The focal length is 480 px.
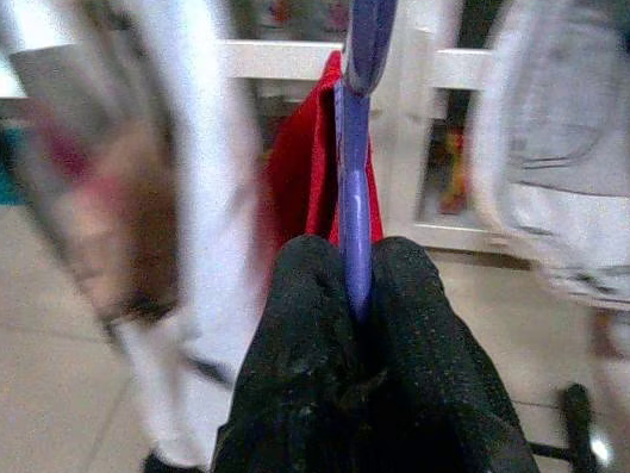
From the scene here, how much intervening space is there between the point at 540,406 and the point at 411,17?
0.62 m

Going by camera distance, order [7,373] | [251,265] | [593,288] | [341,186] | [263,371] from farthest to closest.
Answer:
[7,373], [593,288], [251,265], [341,186], [263,371]

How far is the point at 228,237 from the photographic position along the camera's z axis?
0.19 metres

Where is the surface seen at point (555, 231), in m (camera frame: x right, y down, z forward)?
(0.148, -0.003, 0.295)

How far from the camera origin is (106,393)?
2.689 ft

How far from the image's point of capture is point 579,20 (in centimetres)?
27.1

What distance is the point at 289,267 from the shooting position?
80 millimetres

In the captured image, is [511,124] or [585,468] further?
[585,468]

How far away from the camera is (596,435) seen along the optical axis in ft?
2.31

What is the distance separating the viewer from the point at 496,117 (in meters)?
0.28

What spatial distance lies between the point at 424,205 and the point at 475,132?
2.019 ft

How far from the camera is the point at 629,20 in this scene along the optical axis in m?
0.27

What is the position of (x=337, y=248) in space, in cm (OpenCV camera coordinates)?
(0.4, 0.2, 8.9)

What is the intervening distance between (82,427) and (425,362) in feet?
2.86

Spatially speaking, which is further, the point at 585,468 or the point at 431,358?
the point at 585,468

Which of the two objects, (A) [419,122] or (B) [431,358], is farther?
(A) [419,122]

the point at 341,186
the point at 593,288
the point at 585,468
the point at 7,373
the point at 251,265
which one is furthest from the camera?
the point at 7,373

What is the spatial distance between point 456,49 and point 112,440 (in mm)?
783

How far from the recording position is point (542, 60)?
0.897ft

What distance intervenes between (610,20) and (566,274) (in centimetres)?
14.9

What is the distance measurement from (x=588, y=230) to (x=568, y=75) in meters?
0.10

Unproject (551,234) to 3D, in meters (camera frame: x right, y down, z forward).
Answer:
(0.145, -0.002, 0.293)

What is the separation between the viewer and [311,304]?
0.07 metres
